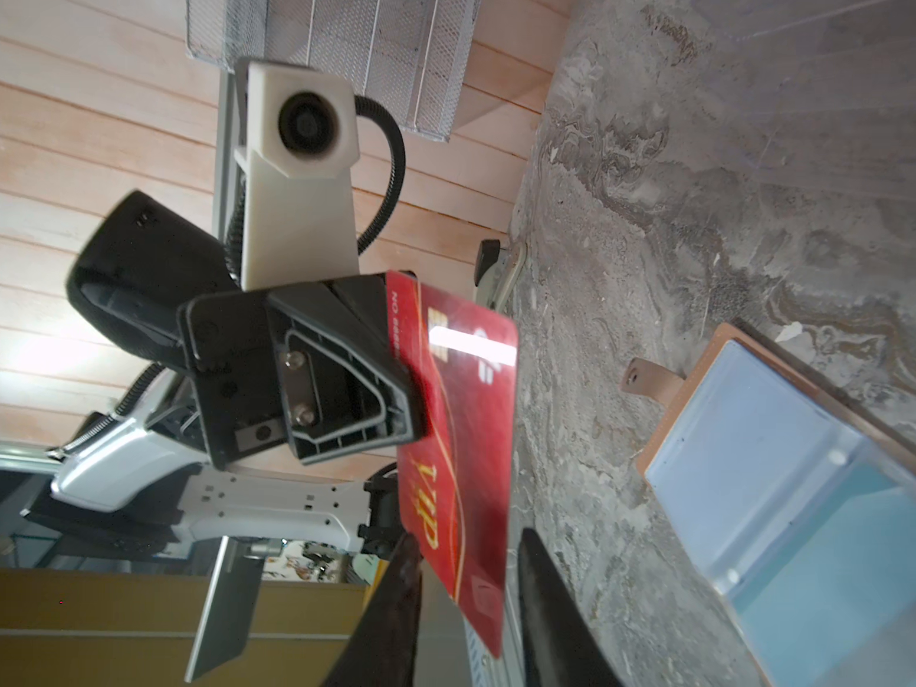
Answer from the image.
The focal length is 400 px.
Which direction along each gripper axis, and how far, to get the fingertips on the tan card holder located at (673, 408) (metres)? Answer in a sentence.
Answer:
Using the gripper's own axes, the move from the fingertips to the tan card holder located at (673, 408) is 0.125 m right, 0.060 m down and 0.128 m forward.
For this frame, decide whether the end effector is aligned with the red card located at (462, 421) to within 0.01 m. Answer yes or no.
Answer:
no
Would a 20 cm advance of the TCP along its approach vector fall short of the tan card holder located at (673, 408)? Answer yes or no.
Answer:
no
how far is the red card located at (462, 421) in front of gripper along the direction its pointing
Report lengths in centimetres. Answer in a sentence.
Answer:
For the fingertips to be even with the red card located at (462, 421), the arm must advance 1.3 cm.
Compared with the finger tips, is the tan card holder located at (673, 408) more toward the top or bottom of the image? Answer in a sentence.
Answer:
The tan card holder located at (673, 408) is closer to the top edge than the finger tips.
